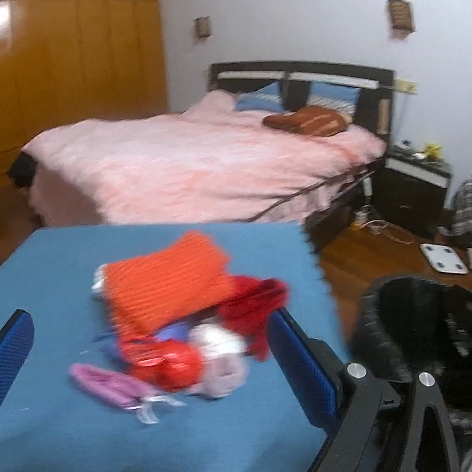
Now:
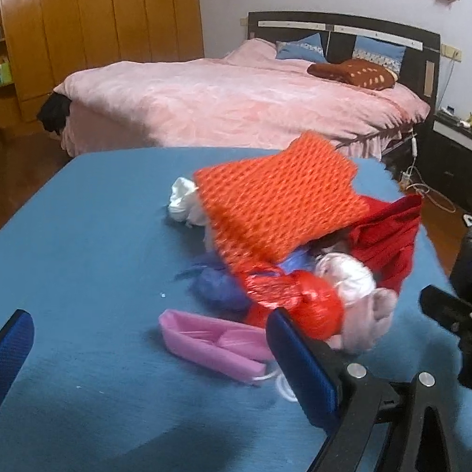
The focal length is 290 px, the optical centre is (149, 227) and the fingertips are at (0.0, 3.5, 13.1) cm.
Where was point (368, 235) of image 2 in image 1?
[234, 311]
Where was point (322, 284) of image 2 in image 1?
[184, 349]
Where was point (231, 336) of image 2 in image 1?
[116, 381]
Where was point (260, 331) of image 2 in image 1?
[128, 379]
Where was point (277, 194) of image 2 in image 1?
[158, 283]
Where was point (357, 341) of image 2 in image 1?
[208, 389]
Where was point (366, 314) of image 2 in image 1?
[212, 371]
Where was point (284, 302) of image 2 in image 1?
[150, 361]
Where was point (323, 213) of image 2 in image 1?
[191, 297]
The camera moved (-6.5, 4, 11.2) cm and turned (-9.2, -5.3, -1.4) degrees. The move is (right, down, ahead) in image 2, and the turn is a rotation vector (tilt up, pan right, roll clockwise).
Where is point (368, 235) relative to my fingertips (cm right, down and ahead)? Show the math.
Match in image 1: (234, 311)
Lens distortion: too large to triangulate
Depth by eye ≈ 19.9 cm
Right of the camera ≈ 19.0 cm
Down from the camera ≈ 0.7 cm
From the fingertips = (right, down, depth) − fingertips = (19.0, 0.7, 19.9) − (0.0, 3.5, 13.1) = (19.0, -2.8, 6.8) cm
If I closed now, would that point be between the fingertips? no
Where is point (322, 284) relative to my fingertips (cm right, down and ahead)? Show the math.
Match in image 1: (184, 349)
Lens distortion: too large to triangulate
Depth by eye ≈ 18.3 cm
Right of the camera ≈ 12.7 cm
Down from the camera ≈ 4.2 cm
From the fingertips = (right, down, depth) − fingertips = (12.7, 4.2, 18.3) − (0.0, 3.5, 13.1) = (12.7, 0.7, 5.2) cm
If I closed now, would that point be between the fingertips? no
